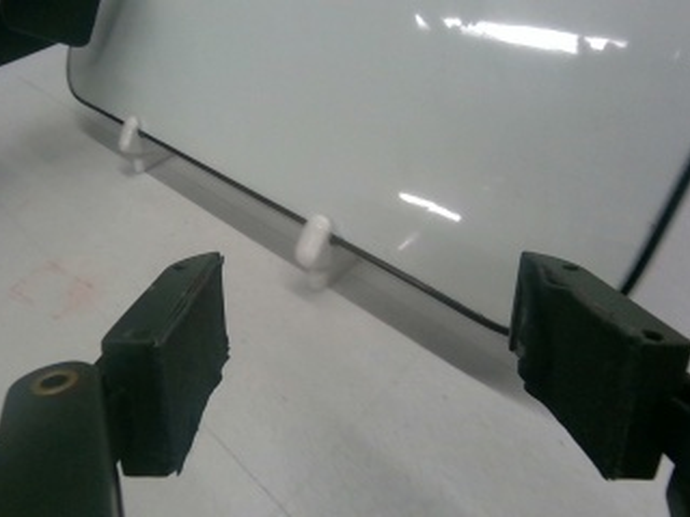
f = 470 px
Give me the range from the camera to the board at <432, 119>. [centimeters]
The board at <432, 119> is at a depth of 17.6 centimeters.
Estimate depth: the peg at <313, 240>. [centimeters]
The peg at <313, 240> has a depth from the camera of 20.1 centimeters.
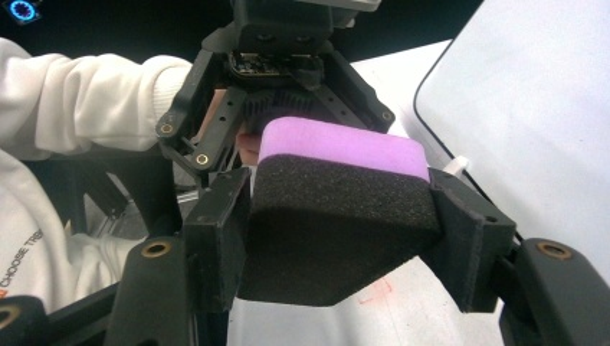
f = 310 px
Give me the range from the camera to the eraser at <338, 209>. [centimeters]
The eraser at <338, 209> is at a depth of 7.4 centimeters.
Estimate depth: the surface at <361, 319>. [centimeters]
The surface at <361, 319> has a depth from the camera of 20.0 centimeters.
